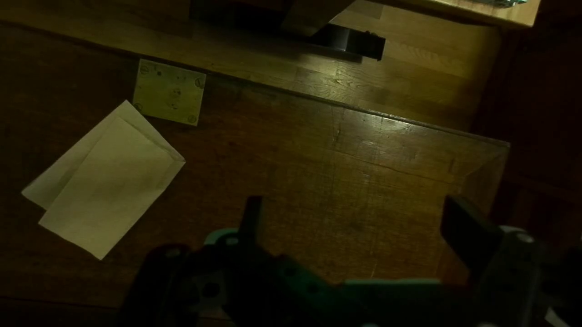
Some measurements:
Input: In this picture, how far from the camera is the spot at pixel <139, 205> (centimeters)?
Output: Looks like 43.2 centimeters.
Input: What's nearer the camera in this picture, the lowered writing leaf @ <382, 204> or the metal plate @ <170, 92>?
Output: It's the metal plate.
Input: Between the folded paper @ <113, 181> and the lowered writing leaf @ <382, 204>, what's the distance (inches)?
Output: Around 14.5 inches, point to point.
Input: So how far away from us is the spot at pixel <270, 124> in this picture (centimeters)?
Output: I'd say 44.5 centimeters.
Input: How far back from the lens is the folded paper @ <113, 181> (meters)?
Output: The camera is 0.422 meters from the folded paper @ <113, 181>.
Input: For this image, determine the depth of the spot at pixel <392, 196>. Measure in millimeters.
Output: 495 millimeters or so.
